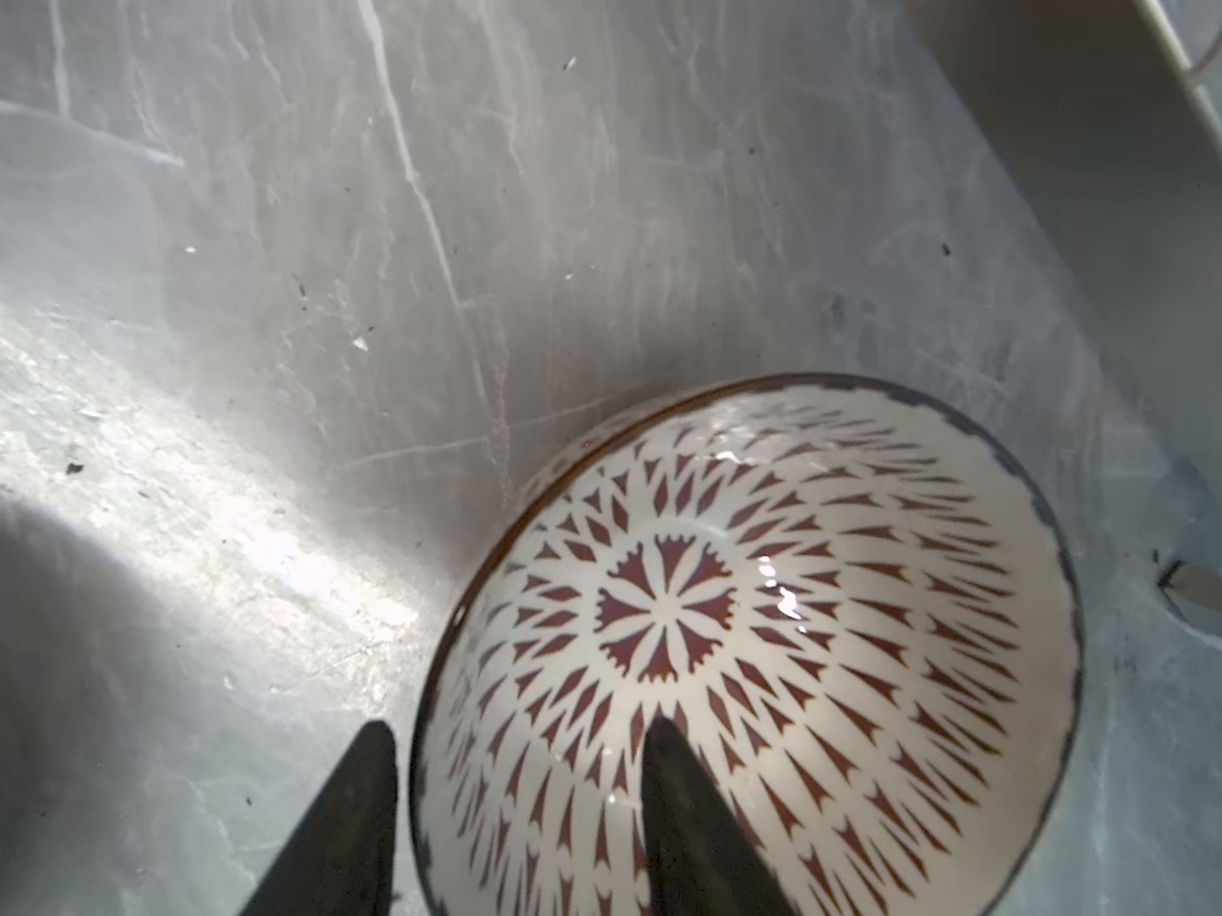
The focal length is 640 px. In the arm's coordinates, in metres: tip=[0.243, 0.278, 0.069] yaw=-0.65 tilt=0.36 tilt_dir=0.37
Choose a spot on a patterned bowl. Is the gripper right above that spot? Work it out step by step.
Patterned bowl: at (784, 572)
Where the gripper would land: (477, 580)
Offset right in the image ≈ 0.068 m
Offset up in the image ≈ 0.004 m
Image right, in the arm's axes = (cos(yaw), sin(yaw)) = (cos(-0.65), sin(-0.65)) = (0.796, -0.605)
Image up, in the arm's axes = (-sin(yaw), cos(yaw)) = (0.605, 0.796)
Move = offset right × image right + offset up × image up = 0.068 × (0.796, -0.605) + 0.004 × (0.605, 0.796) = (0.057, -0.038) m
New position = tip + move = (0.243, 0.278) + (0.057, -0.038) = (0.300, 0.240) m
Length of the move = √(0.057² + (-0.038)²) = 0.069 m
Lined up (within 0.02 m)? 0.069 ≥ 0.02, so no
